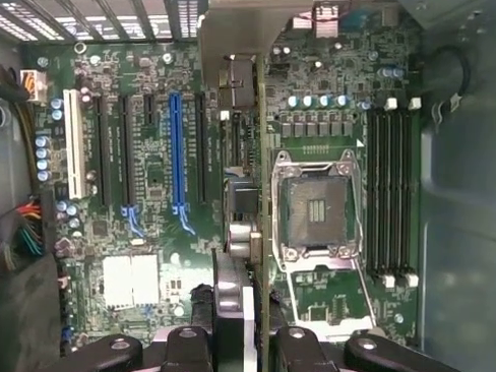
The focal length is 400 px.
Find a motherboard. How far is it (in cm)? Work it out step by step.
Pixel: (137, 158)
Edge pixels: (53, 187), (417, 180)
Size in pixels = √((417 - 53)² + (187 - 180)²) = 364 px
True size ≈ 30.5 cm
Distance = focal length × true size / size in pixels = 400 × 30.5 / 364 = 33.5 cm
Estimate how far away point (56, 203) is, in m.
0.326
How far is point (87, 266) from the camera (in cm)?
33.4
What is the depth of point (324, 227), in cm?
33.9
